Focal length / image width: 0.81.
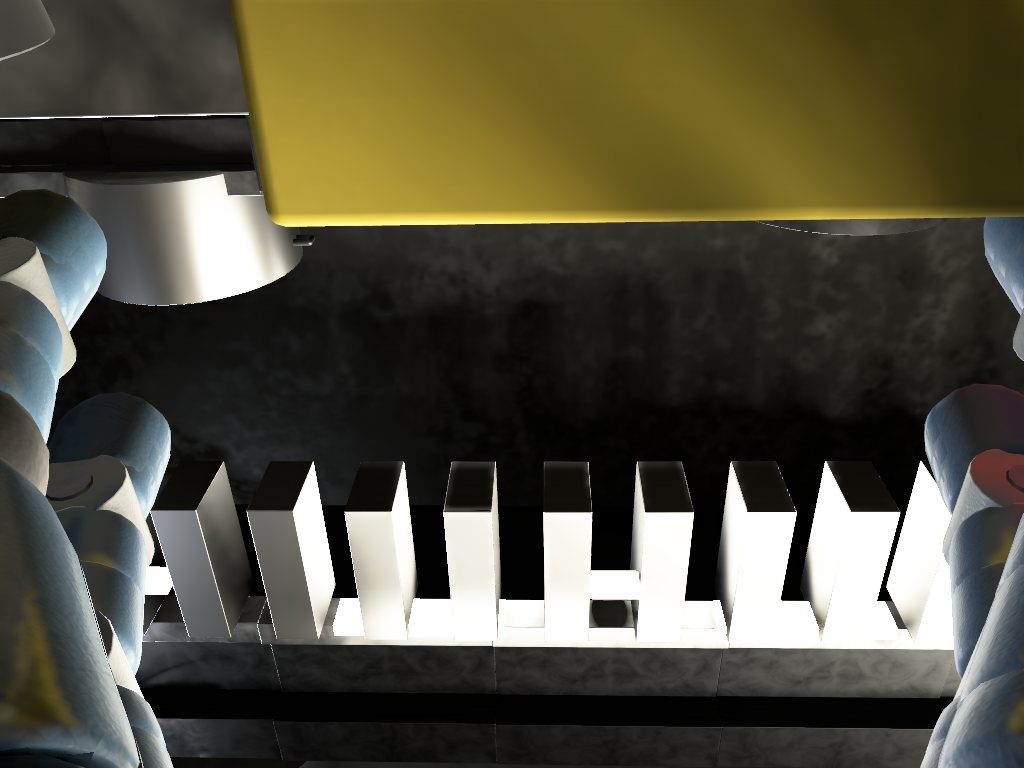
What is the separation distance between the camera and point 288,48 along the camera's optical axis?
76 mm

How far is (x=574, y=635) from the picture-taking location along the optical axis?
66.64 inches

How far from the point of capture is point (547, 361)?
85.47 inches

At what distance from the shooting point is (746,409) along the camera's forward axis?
7.299ft

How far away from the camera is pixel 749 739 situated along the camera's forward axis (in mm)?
1840

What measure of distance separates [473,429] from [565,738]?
825mm

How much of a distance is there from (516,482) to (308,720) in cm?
84.0

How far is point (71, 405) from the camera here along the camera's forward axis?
2.291m

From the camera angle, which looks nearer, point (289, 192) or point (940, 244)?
point (289, 192)

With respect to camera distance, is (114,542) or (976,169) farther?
(114,542)

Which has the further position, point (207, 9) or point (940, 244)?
point (940, 244)

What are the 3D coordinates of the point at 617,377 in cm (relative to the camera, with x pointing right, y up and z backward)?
(27.8, 1.7, -218.8)

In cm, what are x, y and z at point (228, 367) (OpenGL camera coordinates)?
(-75.5, 4.4, -221.2)

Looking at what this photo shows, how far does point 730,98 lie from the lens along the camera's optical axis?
0.252 feet

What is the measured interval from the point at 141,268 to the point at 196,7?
36.38 inches

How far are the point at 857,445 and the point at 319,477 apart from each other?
4.941 ft

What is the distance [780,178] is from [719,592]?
1.800 metres

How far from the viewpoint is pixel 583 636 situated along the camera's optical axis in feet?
5.555

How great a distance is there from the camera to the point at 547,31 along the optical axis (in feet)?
0.245

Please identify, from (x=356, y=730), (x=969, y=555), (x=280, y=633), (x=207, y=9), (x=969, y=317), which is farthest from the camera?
(x=969, y=317)

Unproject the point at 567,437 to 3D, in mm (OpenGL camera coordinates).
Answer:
(153, -147, -2289)

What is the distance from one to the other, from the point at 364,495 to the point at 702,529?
3.019 feet

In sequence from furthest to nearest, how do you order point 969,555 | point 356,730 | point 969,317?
point 969,317 > point 356,730 > point 969,555
